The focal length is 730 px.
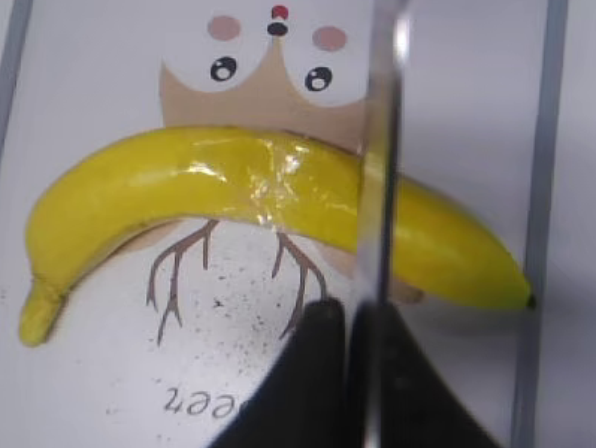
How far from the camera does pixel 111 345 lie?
289 millimetres

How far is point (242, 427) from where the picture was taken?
84 mm

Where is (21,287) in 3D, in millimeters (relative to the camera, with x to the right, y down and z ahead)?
(-107, 24, 295)

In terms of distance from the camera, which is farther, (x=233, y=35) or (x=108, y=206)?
(x=233, y=35)

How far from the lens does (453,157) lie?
27.9 centimetres

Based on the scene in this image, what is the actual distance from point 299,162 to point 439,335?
0.085 m

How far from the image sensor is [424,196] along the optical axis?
254mm

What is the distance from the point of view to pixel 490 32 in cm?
28.2

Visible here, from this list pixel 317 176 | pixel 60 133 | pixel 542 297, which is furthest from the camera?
pixel 60 133

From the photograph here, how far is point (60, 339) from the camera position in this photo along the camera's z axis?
0.292m

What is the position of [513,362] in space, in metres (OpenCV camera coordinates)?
(0.080, 0.051, 0.273)

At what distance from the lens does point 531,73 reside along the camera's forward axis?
28.0 centimetres

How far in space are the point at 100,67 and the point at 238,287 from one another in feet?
0.342

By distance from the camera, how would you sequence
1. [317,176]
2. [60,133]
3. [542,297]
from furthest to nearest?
[60,133] > [542,297] > [317,176]

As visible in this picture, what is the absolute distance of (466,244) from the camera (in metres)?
0.247

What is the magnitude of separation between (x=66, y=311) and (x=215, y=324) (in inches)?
2.29

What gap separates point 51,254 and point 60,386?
0.054 meters

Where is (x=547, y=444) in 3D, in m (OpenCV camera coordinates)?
(0.093, 0.082, 0.277)

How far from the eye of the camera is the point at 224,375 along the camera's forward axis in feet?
0.930

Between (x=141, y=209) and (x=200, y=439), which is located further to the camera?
(x=200, y=439)

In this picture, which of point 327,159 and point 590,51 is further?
point 590,51

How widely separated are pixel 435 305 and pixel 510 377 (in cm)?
3.7

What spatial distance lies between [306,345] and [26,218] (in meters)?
0.224
